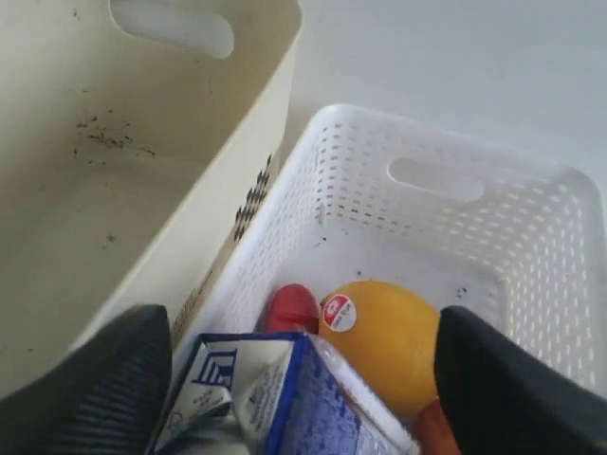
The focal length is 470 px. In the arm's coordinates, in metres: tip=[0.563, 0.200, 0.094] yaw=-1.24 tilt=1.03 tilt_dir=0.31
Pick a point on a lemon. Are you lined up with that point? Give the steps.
Lemon: pixel (382, 326)
Going straight down, the gripper lands at: (303, 364)
Error right in the picture ≈ 0.038 m
Error up in the picture ≈ 0.039 m
Picture right, in the arm's axes = (cos(yaw), sin(yaw)) = (cos(-1.24), sin(-1.24)) = (0.325, -0.946)
Picture up, in the arm's axes = (-sin(yaw), cos(yaw)) = (0.946, 0.325)
Move = error right × picture right + error up × picture up = 0.038 × (0.325, -0.946) + 0.039 × (0.946, 0.325) = (0.049, -0.023) m
Goal = tip + move = (0.563, 0.200) + (0.049, -0.023) = (0.612, 0.177) m
Distance to move = √(0.049² + (-0.023)²) = 0.054 m
Lined up (within 0.02 m)? 0.054 ≥ 0.02, so no
